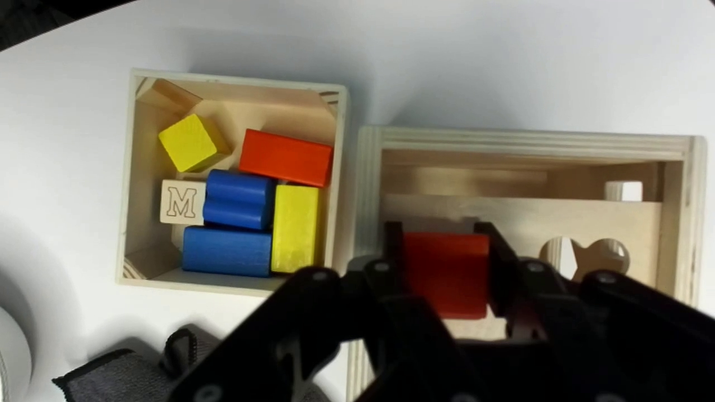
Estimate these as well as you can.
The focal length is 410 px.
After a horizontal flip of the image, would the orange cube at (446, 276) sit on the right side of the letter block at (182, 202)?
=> No
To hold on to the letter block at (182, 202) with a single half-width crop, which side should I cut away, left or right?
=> Right
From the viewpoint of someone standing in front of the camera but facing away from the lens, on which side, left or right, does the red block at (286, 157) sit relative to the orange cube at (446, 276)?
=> Left
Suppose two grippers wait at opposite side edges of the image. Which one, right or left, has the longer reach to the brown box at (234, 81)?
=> Right
